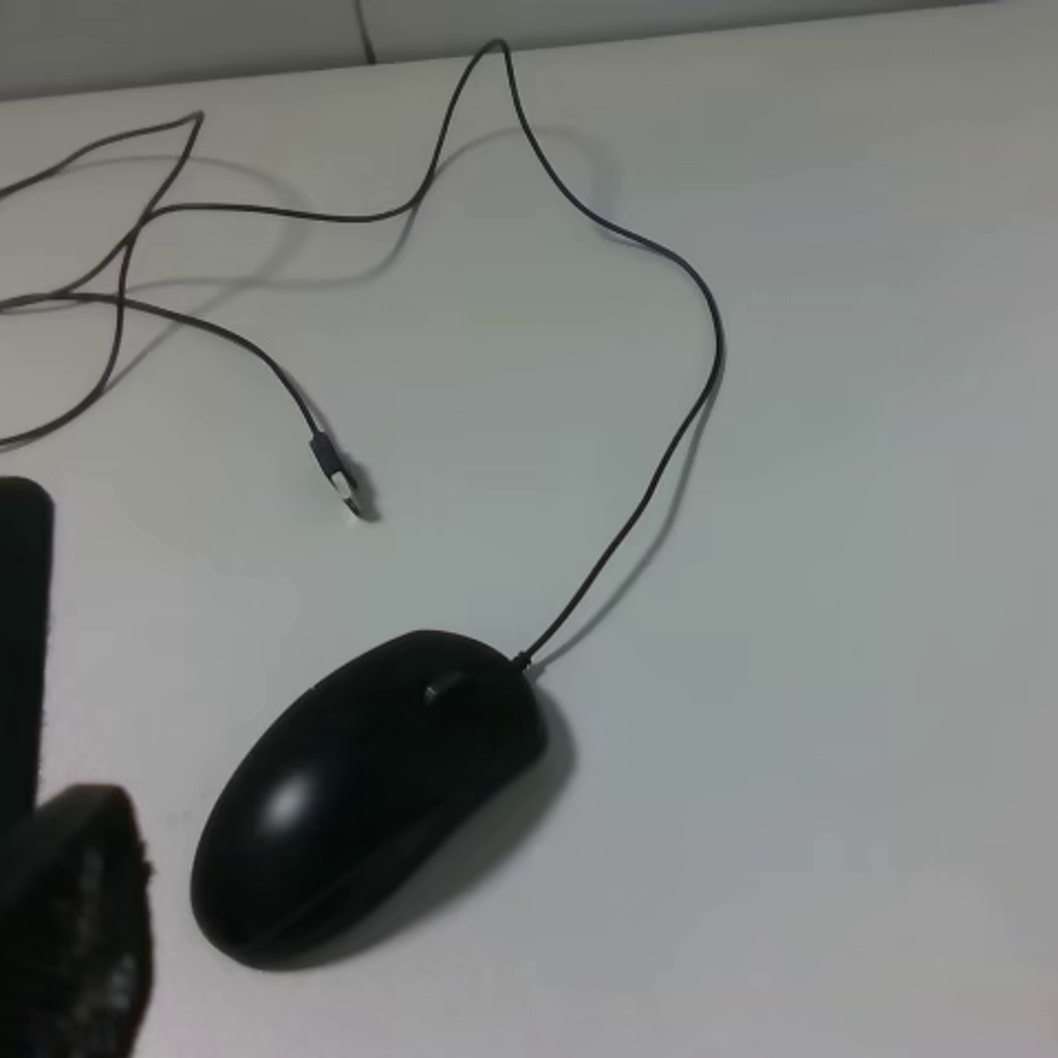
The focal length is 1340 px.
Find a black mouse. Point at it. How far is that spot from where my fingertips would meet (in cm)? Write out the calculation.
Where the fingertips would meet: pixel (638, 865), depth: about 12.0 cm
Black mouse: pixel (389, 754), depth: about 37.4 cm
Ahead = object depth - fingertip depth = 37.4 - 12.0 = 25.4 cm
Right of the fingertips: about -6.4 cm
Down from the fingertips: about 3.2 cm
Total distance = sqrt(ahead^2 + right^2 + down^2) = sqrt(25.4^2 + (-6.4)^2 + 3.2^2) = 26.4 cm
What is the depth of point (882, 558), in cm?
45.6
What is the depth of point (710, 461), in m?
0.487
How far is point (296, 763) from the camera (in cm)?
36.9
